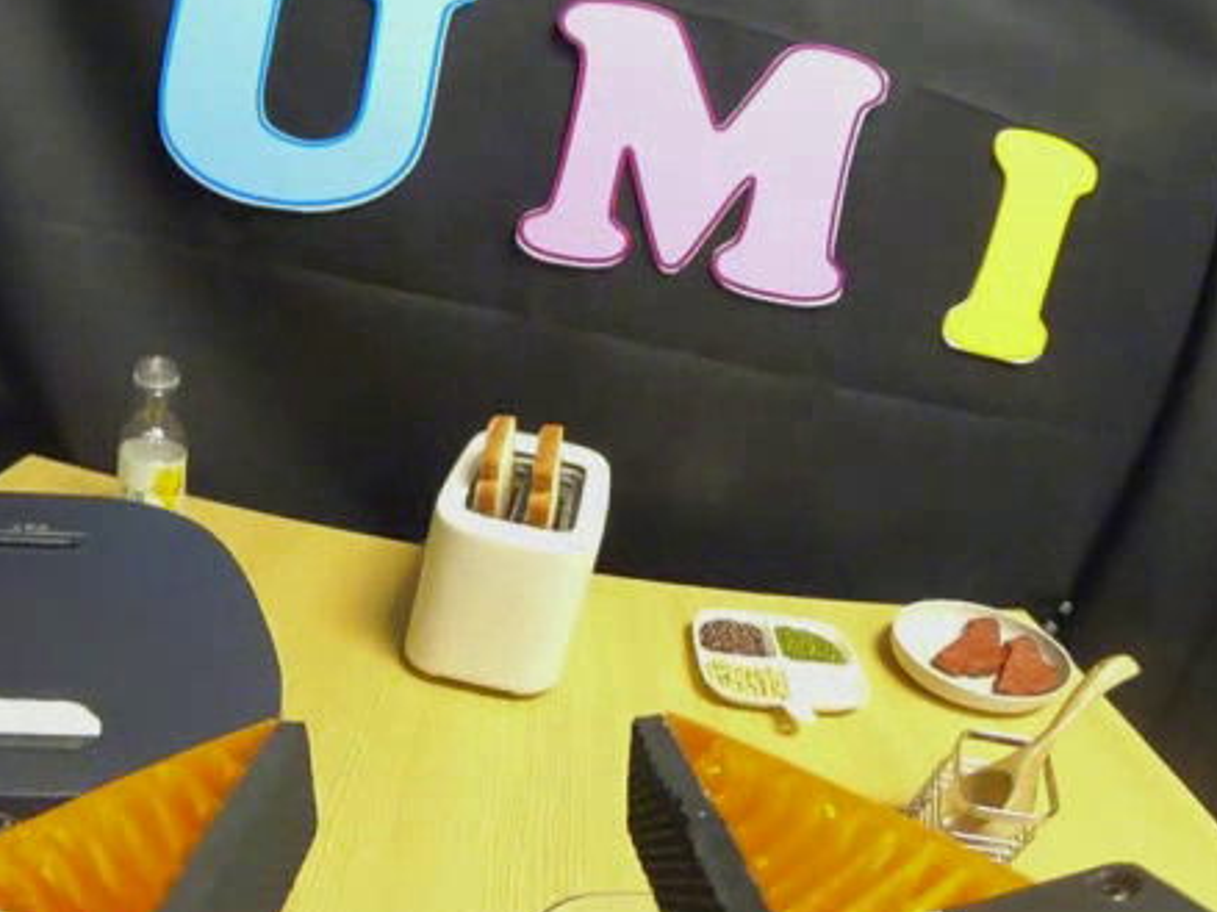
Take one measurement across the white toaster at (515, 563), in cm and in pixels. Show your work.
Real span ≈ 12.2 cm
Opposite edges: (424, 543), (589, 580)
Span in the image = √((589 − 424)² + (580 − 543)²) = 169 px
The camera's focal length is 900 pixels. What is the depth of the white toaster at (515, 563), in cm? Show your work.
Distance = focal length × real span / span in the image = 900 × 12.2 / 169 = 65.0 cm
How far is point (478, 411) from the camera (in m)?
0.948
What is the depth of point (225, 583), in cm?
42.1
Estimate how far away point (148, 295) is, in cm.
91.4
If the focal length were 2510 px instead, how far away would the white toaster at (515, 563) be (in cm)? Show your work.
Distance = focal length × real span / span in the image = 2510 × 12.2 / 169 = 181.2 cm
